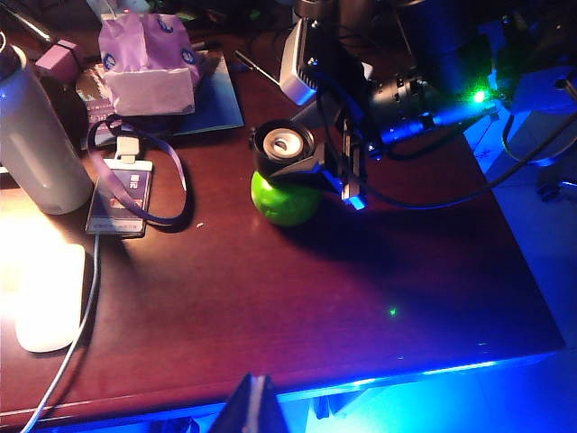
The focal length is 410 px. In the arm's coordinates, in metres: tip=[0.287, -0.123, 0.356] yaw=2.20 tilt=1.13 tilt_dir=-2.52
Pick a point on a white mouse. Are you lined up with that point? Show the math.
White mouse: pixel (49, 310)
Where the gripper would land if lowered vertically: below the image
Gap right in the image ≈ -0.225 m
Gap up in the image ≈ 0.131 m
Image right, in the arm's axes = (cos(yaw), sin(yaw)) = (cos(2.20), sin(2.20)) = (-0.589, 0.808)
Image up, in the arm's axes = (-sin(yaw), cos(yaw)) = (-0.808, -0.589)
Move = gap right * image right + gap up * image up = -0.225 * (-0.589, 0.808) + 0.131 * (-0.808, -0.589) = (0.027, -0.259) m
New position = tip + move = (0.287, -0.123) + (0.027, -0.259) = (0.314, -0.382) m
Length of the move = sqrt(0.027^2 + (-0.259)^2) = 0.260 m
Lined up (within 0.02 m)? 0.260 >= 0.02, so no
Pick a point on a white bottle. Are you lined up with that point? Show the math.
White bottle: pixel (39, 157)
Where the gripper would land if lowered vertically: below the image
Gap right in the image ≈ -0.236 m
Gap up in the image ≈ 0.248 m
Image right, in the arm's axes = (cos(yaw), sin(yaw)) = (cos(2.20), sin(2.20)) = (-0.589, 0.808)
Image up, in the arm's axes = (-sin(yaw), cos(yaw)) = (-0.808, -0.589)
Move = gap right * image right + gap up * image up = -0.236 * (-0.589, 0.808) + 0.248 * (-0.808, -0.589) = (-0.061, -0.337) m
New position = tip + move = (0.287, -0.123) + (-0.061, -0.337) = (0.226, -0.460) m
Length of the move = sqrt((-0.061)^2 + (-0.337)^2) = 0.342 m
Lined up (within 0.02 m)? 0.342 >= 0.02, so no
